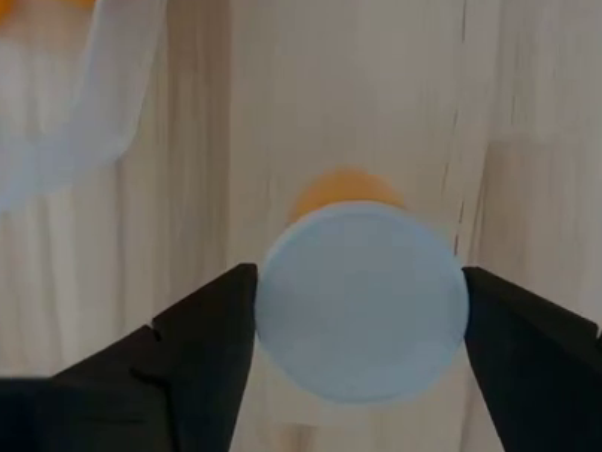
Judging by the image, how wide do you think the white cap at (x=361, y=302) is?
4.4 cm.
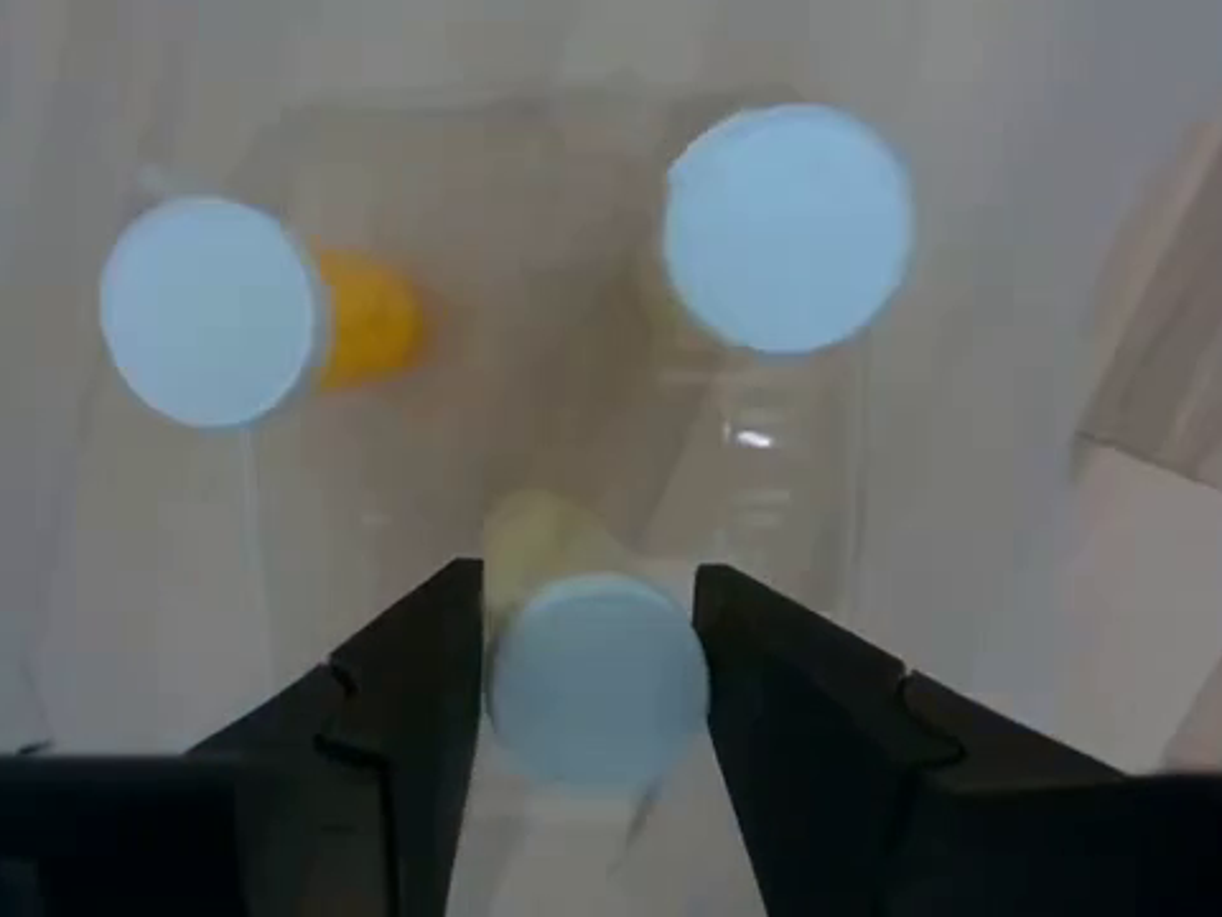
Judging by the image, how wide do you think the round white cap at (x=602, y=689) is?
2.5 cm.
